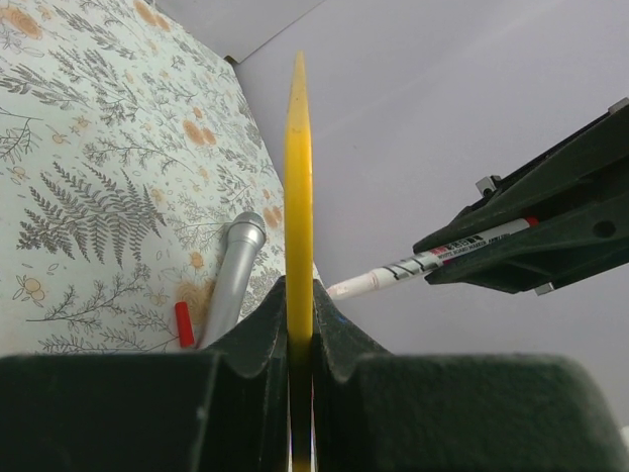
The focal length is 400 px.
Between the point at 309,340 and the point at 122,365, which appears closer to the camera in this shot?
the point at 122,365

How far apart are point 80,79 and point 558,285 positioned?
44.7 cm

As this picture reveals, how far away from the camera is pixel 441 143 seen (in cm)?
71.0

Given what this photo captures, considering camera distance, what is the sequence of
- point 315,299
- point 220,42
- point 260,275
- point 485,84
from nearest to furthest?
1. point 315,299
2. point 260,275
3. point 485,84
4. point 220,42

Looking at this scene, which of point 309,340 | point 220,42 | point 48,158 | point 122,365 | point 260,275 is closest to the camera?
point 122,365

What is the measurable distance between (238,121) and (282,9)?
25.7cm

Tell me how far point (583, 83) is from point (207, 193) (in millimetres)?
606

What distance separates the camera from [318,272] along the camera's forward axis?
0.783m

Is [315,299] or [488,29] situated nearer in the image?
[315,299]

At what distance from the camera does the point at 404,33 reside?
73.9cm

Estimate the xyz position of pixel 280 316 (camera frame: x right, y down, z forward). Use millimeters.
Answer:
(-9, 21, 101)

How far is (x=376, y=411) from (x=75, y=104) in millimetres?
429

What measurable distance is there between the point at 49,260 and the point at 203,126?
13.92 inches

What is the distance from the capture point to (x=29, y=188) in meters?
0.287

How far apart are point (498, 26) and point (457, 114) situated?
159mm

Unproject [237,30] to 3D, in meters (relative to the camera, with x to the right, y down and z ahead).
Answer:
(-0.152, -0.406, 0.779)

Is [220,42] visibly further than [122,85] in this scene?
Yes

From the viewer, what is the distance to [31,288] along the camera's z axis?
0.256 m

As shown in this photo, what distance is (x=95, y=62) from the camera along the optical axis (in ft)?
1.379

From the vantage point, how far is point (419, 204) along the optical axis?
72.2cm

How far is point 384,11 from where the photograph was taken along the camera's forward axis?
2.475 ft

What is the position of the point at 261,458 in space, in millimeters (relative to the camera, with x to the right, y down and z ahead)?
(-8, 33, 58)

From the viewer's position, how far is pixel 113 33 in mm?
475
